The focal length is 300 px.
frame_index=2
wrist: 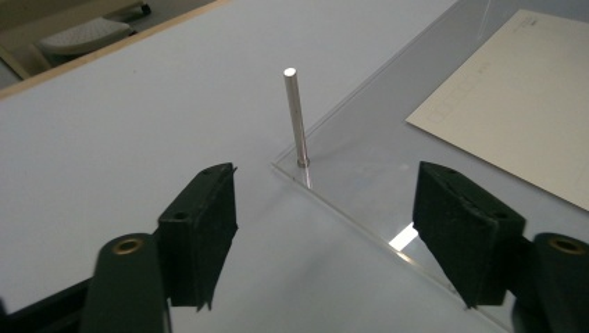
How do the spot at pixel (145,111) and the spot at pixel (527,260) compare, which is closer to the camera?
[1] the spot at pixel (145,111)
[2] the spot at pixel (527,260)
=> [2] the spot at pixel (527,260)
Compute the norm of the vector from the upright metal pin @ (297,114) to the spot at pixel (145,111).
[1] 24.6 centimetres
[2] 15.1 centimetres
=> [2] 15.1 centimetres
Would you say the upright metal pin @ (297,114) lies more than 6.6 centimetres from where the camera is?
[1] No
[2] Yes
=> [2] Yes
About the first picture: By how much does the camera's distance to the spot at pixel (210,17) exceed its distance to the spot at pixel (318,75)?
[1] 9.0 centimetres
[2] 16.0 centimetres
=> [1] 9.0 centimetres
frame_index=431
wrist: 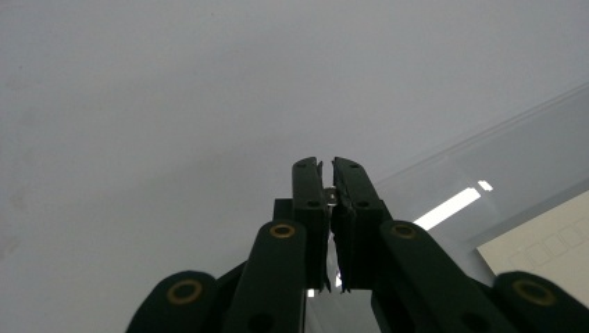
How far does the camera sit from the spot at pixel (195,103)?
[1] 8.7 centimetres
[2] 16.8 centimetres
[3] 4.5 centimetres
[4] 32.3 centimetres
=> [2] 16.8 centimetres
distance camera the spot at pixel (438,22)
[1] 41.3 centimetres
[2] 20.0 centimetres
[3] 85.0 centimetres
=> [2] 20.0 centimetres
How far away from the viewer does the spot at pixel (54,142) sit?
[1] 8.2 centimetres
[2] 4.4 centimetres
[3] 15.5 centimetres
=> [3] 15.5 centimetres
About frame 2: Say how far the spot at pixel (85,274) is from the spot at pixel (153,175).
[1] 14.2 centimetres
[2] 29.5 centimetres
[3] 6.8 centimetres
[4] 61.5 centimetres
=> [3] 6.8 centimetres
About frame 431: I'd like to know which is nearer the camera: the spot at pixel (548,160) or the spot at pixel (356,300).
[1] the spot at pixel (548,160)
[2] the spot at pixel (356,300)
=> [2] the spot at pixel (356,300)
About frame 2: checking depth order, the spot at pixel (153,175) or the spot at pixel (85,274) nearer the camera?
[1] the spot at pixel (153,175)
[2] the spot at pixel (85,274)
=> [2] the spot at pixel (85,274)
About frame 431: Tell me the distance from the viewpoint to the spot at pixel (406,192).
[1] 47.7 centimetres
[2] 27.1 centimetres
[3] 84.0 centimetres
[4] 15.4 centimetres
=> [4] 15.4 centimetres
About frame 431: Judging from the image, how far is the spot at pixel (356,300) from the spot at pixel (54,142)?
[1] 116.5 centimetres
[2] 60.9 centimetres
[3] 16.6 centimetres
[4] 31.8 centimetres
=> [3] 16.6 centimetres
